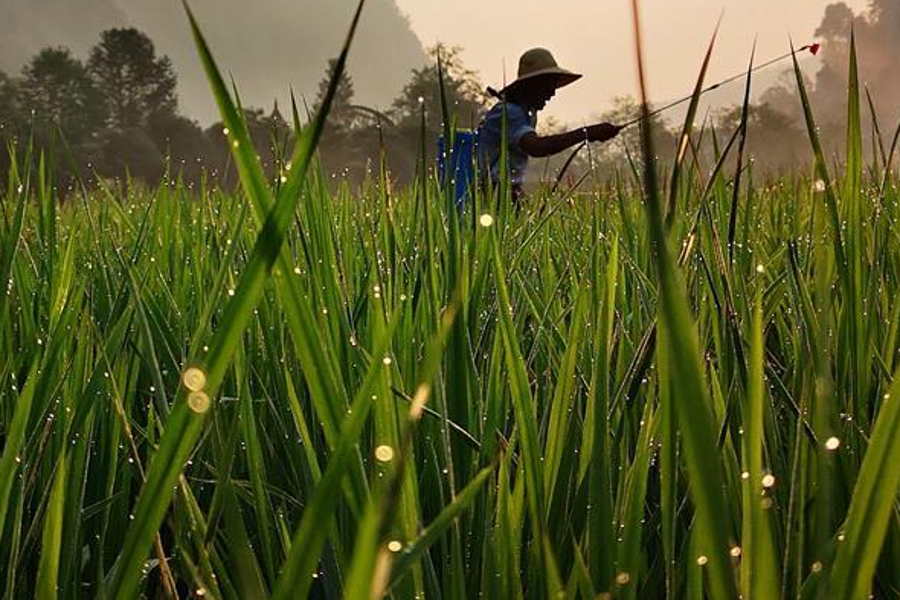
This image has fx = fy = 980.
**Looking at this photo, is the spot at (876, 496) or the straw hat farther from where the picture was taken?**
The straw hat

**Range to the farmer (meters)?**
4.32 m

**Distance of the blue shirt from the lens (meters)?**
4.06 m

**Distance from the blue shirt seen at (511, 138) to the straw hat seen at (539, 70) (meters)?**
0.85 m

